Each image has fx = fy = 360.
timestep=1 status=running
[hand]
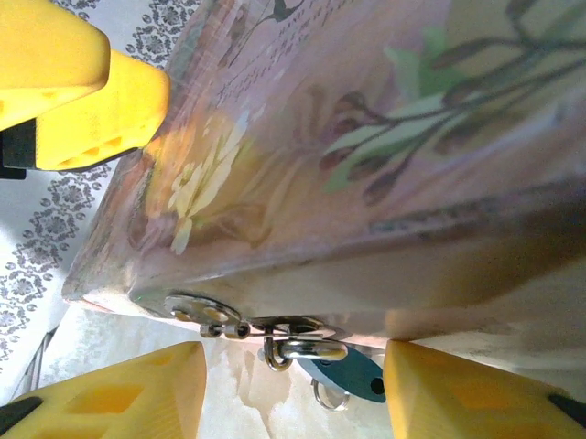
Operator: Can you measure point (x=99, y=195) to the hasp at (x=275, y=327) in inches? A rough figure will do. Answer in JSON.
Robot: {"result_in": 26}
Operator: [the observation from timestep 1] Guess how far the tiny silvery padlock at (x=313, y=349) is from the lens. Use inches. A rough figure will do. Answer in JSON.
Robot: {"result_in": 3}
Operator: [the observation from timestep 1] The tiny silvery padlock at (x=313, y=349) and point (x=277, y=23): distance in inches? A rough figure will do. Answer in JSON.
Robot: {"result_in": 3}
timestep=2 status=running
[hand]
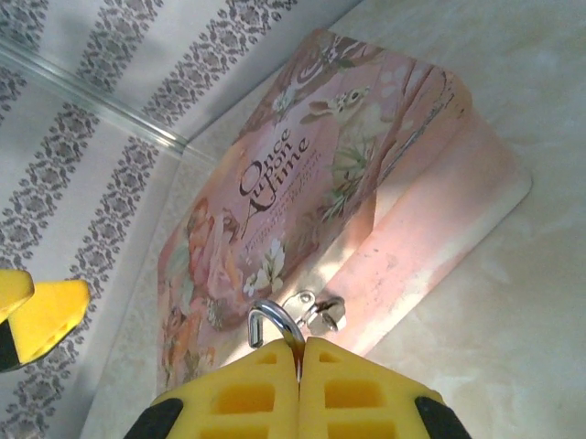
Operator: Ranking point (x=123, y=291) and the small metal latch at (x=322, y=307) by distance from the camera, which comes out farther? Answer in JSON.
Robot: {"result": "point (x=123, y=291)"}
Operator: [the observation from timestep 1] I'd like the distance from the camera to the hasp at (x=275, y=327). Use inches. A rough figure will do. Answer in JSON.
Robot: {"result_in": 3}
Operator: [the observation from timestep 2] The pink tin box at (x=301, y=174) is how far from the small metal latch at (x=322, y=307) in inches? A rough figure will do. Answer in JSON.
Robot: {"result_in": 3}
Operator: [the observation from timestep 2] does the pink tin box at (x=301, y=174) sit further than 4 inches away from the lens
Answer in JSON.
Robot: {"result": true}
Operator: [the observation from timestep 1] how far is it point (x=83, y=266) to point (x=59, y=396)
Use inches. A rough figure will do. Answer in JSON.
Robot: {"result_in": 3}
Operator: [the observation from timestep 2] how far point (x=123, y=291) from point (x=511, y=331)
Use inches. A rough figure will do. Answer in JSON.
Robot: {"result_in": 28}
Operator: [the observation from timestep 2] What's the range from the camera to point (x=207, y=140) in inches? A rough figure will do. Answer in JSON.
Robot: {"result_in": 27}
